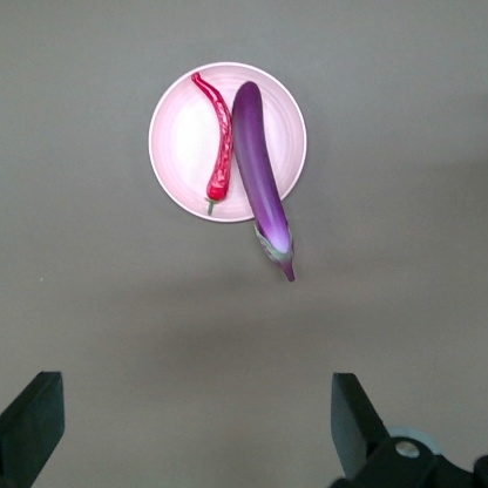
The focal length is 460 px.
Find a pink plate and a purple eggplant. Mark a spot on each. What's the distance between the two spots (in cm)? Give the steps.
Pink plate: at (183, 133), depth ≈ 58.1 cm
Purple eggplant: at (251, 153), depth ≈ 53.3 cm
Difference in the image plane ≈ 9.0 cm
Depth difference = 58.1 − 53.3 = 4.8 cm
Total distance = √(difference in the image plane² + depth difference²) = √(9.0² + 4.8²) = 10.2 cm
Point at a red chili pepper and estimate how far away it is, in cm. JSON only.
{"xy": [217, 188], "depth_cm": 57.5}
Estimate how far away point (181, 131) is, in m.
0.58
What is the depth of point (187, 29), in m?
0.58
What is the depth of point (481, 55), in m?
0.57
